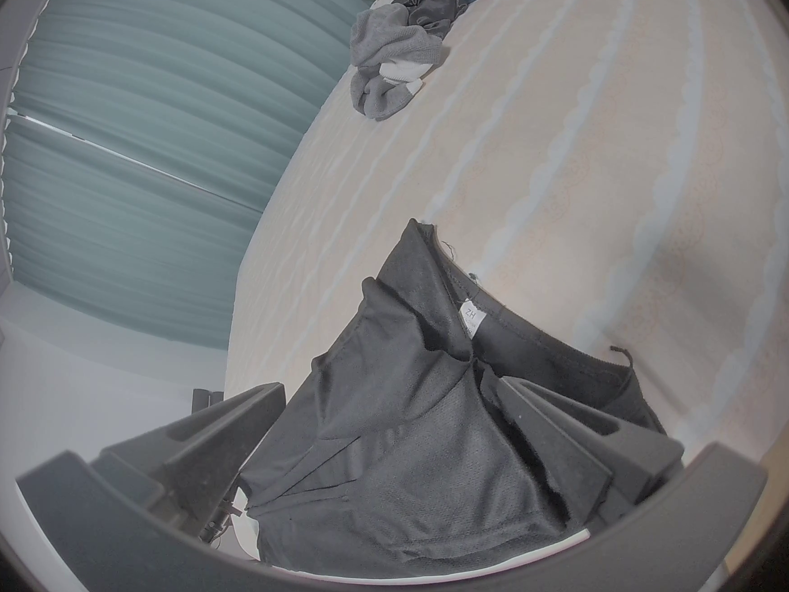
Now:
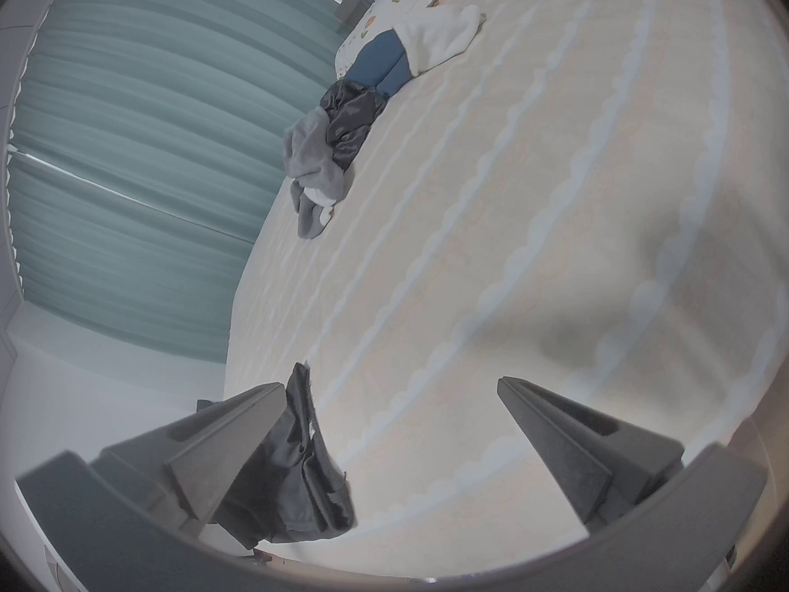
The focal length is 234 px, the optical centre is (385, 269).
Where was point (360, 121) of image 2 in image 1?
[442, 15]
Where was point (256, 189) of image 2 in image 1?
[270, 153]
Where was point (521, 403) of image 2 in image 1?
on the gripper
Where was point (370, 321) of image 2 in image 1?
[567, 103]
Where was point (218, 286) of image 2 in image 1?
[223, 262]
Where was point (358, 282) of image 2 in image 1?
[517, 90]
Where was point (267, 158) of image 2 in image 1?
[284, 119]
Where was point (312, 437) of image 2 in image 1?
[474, 328]
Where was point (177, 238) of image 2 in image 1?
[181, 206]
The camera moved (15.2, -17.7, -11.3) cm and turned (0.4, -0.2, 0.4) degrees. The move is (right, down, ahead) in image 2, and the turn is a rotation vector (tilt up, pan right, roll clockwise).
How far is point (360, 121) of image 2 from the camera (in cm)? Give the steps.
In image 1: (442, 15)
Lens distortion: too large to triangulate
Estimated depth ≈ 40.3 cm
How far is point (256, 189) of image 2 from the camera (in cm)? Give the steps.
In image 1: (270, 153)
Lens distortion: too large to triangulate
Estimated depth ≈ 141.4 cm
